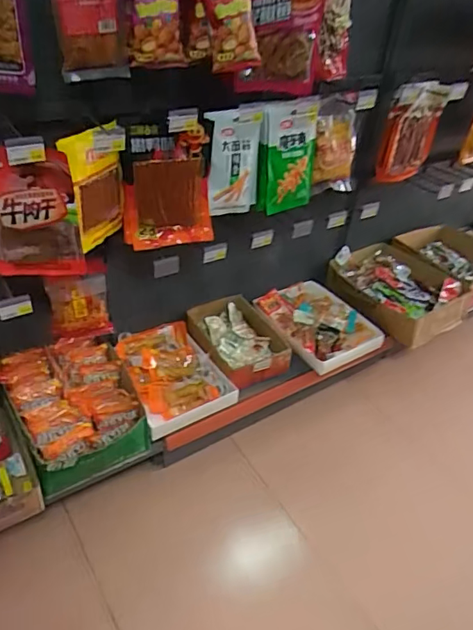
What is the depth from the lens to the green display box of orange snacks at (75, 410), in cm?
126.1
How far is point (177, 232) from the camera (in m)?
1.065
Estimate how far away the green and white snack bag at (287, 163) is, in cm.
120.1
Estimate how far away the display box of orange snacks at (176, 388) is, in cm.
140.1
